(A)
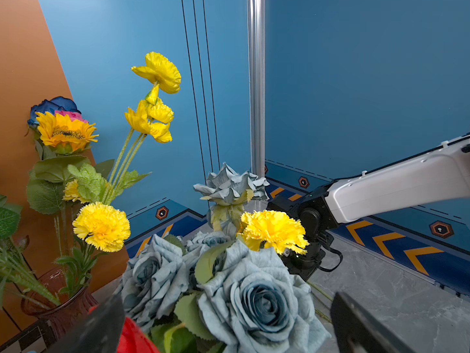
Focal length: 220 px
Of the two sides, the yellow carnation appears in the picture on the left.
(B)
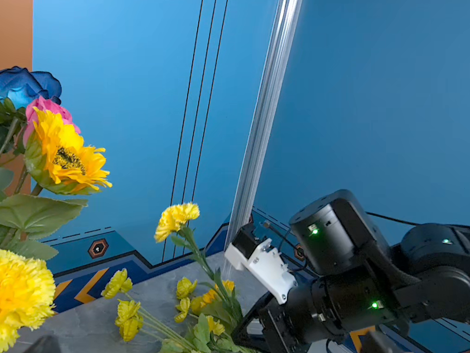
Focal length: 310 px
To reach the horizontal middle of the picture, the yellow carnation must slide right.
